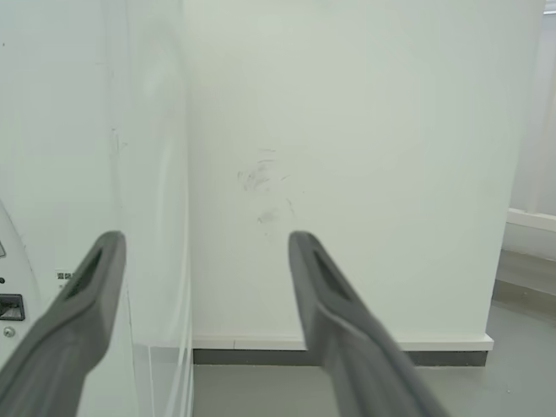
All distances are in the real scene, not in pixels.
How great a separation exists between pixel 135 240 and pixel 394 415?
256 mm

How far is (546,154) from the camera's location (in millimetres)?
1492

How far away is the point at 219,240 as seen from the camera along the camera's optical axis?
3.084ft

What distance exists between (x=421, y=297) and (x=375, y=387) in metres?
1.002

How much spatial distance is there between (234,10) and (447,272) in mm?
723

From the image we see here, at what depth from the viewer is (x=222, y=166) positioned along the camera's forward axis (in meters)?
0.897

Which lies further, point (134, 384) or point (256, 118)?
point (256, 118)

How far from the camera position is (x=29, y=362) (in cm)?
6.6

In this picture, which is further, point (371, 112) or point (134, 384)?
point (371, 112)

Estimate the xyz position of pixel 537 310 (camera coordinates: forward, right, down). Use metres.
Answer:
(1.381, 0.772, 0.308)

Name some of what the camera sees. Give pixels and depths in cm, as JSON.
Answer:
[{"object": "white wall", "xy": [338, 132], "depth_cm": 90.0}, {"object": "machine", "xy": [43, 47], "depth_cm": 22.9}]

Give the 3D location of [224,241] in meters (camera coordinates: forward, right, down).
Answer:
(0.941, -0.124, 0.075)

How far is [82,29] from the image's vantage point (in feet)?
0.753

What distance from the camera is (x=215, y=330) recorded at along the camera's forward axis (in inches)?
39.25

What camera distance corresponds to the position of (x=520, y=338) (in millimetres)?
1224

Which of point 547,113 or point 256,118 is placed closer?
point 256,118

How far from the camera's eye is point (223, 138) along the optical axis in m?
0.882

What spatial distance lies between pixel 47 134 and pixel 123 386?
7.60 inches
